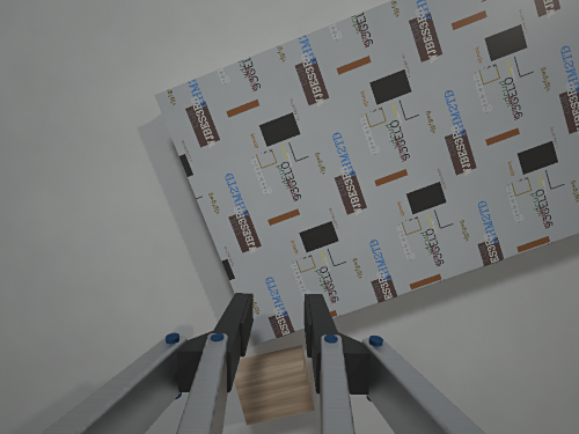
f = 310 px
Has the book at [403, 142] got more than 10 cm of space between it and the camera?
yep
